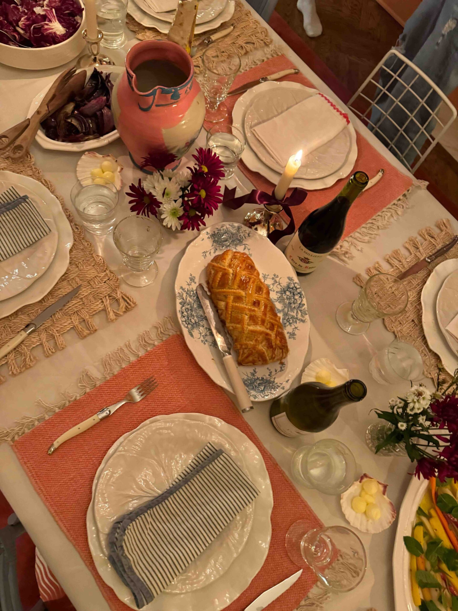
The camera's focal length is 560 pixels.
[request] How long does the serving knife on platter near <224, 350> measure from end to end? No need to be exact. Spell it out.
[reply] two hundred twenty-eight millimetres
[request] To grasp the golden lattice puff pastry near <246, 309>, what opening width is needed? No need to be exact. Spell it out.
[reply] eighty-nine millimetres
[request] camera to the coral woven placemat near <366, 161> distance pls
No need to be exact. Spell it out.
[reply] one thousand two hundred twenty-one millimetres
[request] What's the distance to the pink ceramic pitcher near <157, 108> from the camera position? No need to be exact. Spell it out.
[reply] nine hundred twenty-four millimetres
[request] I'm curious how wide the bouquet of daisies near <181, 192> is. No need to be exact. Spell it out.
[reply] one hundred sixty-nine millimetres
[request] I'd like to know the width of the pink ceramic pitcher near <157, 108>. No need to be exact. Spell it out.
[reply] two hundred fourteen millimetres
